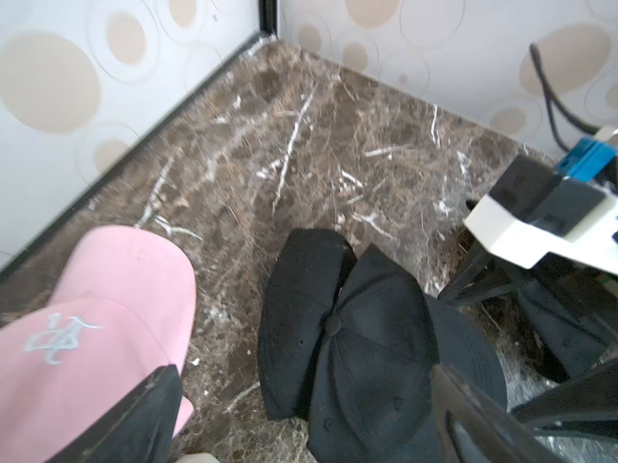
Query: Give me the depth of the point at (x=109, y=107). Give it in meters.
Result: 0.366 meters.
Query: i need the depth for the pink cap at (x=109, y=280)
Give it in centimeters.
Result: 26.5 centimeters.
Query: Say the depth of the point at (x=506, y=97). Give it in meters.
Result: 0.500 meters.
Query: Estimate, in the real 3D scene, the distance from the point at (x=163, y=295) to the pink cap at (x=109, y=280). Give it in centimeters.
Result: 5.4 centimeters.
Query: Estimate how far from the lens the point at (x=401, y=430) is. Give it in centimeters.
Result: 19.9 centimeters.
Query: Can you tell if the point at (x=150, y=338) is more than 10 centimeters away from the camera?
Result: Yes.
